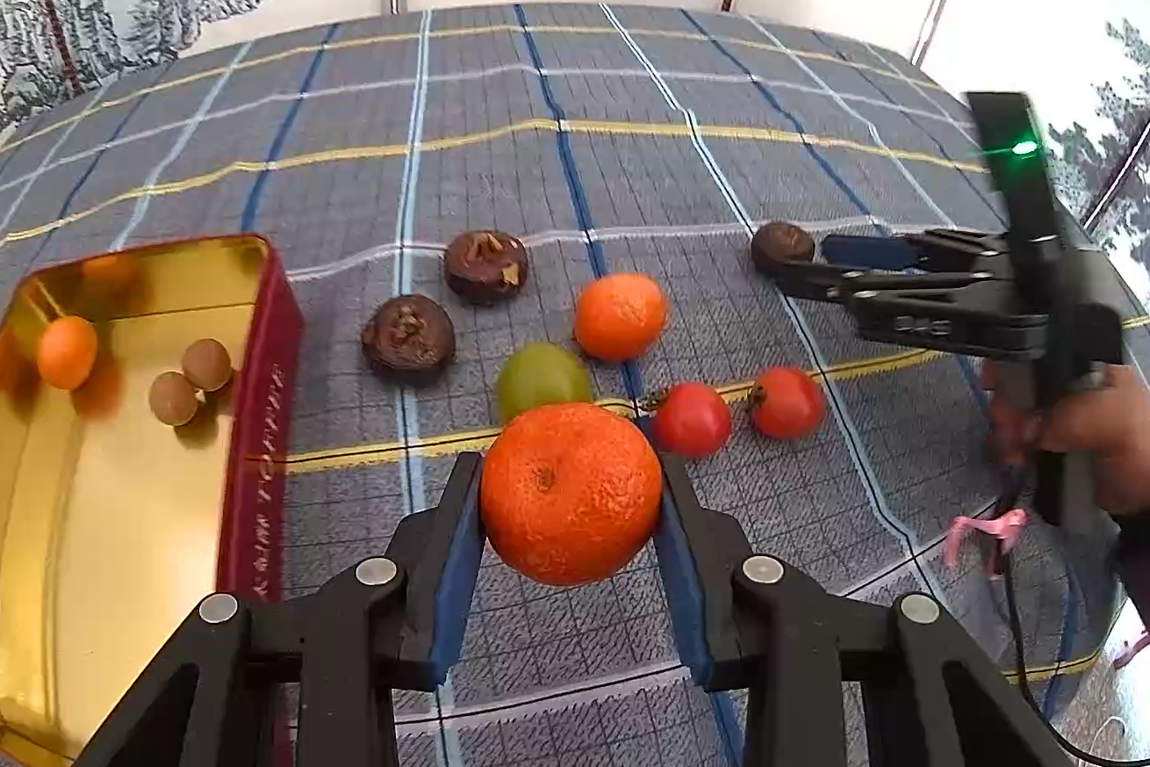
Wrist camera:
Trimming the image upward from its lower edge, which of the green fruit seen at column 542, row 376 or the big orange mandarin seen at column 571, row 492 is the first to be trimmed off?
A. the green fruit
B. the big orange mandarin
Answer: B. the big orange mandarin
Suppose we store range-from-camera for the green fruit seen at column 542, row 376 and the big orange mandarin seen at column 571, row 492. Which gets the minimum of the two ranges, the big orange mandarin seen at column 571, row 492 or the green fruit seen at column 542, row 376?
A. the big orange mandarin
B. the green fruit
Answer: A. the big orange mandarin
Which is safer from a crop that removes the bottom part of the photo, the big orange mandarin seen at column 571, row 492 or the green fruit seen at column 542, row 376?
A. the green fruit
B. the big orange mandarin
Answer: A. the green fruit
